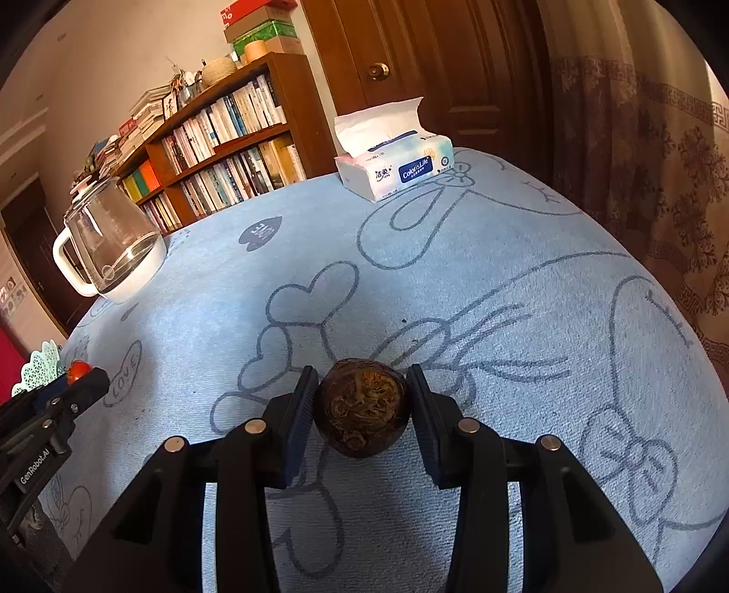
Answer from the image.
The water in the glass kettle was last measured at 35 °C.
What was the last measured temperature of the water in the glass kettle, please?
35 °C
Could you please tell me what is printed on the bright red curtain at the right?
The curtain at the right is actually brownish beige, and it has a dark floral or branching pattern.
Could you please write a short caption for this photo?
A gripper holds a round, dark brown object above a blue patterned cloth in a homely room.
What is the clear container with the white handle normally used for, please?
Heating or pouring liquids
Which is farther from the spot the photo was taken from, the spot at 124,245 or the round dark brown fruit near 362,406?
The spot at 124,245.
